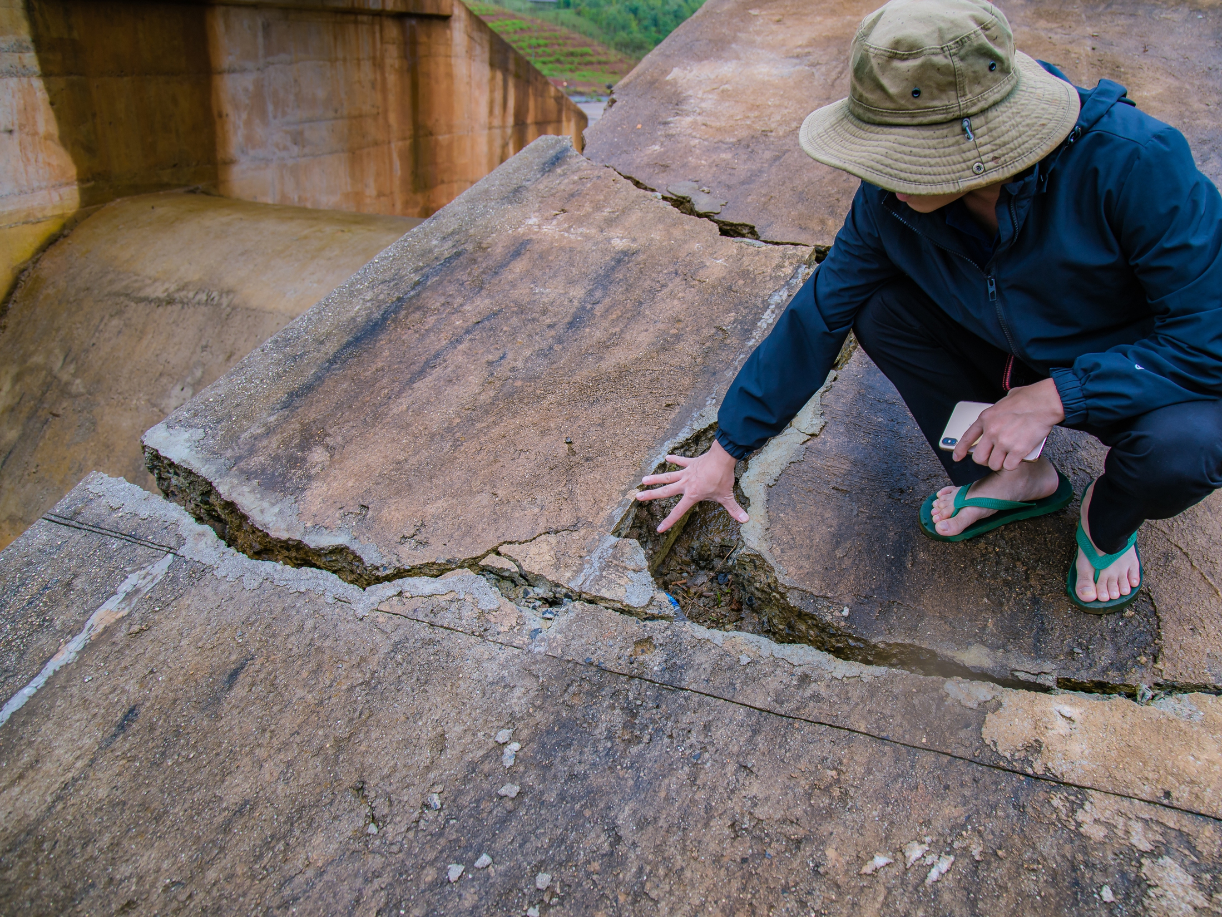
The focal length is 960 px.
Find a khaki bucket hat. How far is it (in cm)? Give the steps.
Location: (941, 98)
Endpoints: (805, 121), (1069, 84)
Span in the image = √((1069 - 805)² + (121 - 84)²) = 267 px
Actual span ≈ 30.5 cm
Depth = focal length × actual span / span in the image = 960 × 30.5 / 267 = 109.7 cm
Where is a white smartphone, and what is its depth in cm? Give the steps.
Location: (965, 423)
Endpoints: (947, 422), (1044, 446)
Span in the image = √((1044 - 947)² + (446 - 422)²) = 100 px
Actual span ≈ 14.4 cm
Depth = focal length × actual span / span in the image = 960 × 14.4 / 100 = 138.2 cm
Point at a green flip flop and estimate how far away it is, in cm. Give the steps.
Location: (1000, 507)
Endpoints: (917, 523), (1074, 496)
Span in the image = √((1074 - 917)² + (523 - 496)²) = 159 px
Actual span ≈ 24.3 cm
Depth = focal length × actual span / span in the image = 960 × 24.3 / 159 = 146.7 cm
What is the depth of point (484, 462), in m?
1.669
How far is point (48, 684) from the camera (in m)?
1.366
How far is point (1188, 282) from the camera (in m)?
1.101
